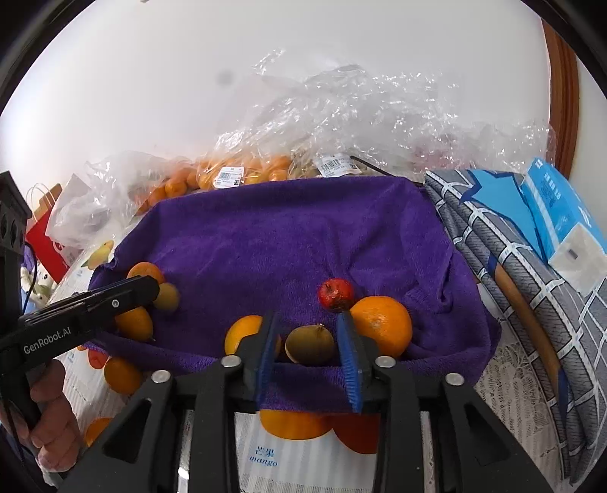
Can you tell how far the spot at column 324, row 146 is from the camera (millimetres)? 298
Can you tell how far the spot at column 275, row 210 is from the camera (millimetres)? 264
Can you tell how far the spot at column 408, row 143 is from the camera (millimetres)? 291
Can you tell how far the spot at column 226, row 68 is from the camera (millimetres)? 290
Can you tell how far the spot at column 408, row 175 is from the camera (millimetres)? 255
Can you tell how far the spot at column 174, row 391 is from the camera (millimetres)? 62
